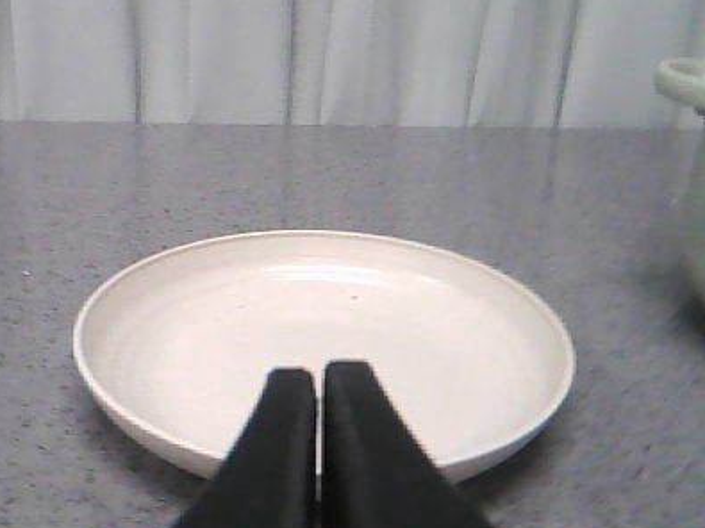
Which is the far one, the spot at pixel x=573, y=316 or the spot at pixel x=99, y=63?
=> The spot at pixel x=99, y=63.
Which is the far one, the spot at pixel x=240, y=54 or the spot at pixel x=0, y=500?
=> The spot at pixel x=240, y=54.
Which is the far one, the spot at pixel x=664, y=498 or the spot at pixel x=700, y=280?
=> The spot at pixel x=700, y=280.
How far from the spot at pixel x=240, y=54 is the spot at pixel x=132, y=425? Give it in cm.
=> About 50.0 cm.
the depth at the spot at pixel x=132, y=425? Give it in cm.
=> About 29.3 cm.
I need the actual distance from the spot at pixel x=664, y=498 to the spot at pixel x=700, y=280, not the on-screen one. Give it in cm.
=> About 12.8 cm.
